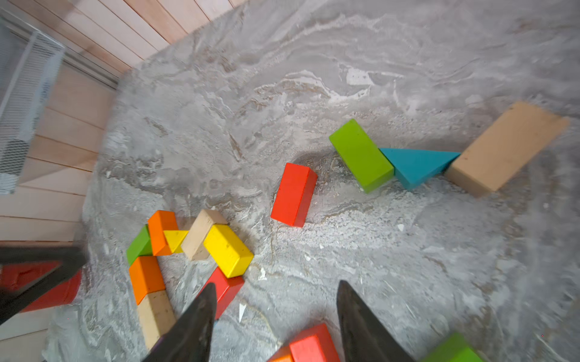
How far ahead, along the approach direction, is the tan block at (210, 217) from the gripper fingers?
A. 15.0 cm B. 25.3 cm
A
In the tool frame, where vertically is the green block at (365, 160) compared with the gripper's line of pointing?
2.0 cm up
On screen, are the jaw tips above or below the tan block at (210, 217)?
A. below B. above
A
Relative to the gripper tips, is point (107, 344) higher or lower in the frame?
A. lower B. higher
A
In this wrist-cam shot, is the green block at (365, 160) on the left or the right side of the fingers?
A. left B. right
B
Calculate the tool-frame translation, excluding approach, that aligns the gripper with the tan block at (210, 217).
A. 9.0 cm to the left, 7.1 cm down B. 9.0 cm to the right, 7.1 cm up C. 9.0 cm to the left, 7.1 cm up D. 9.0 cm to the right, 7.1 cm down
A
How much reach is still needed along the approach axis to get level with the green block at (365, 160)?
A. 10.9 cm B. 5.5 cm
A
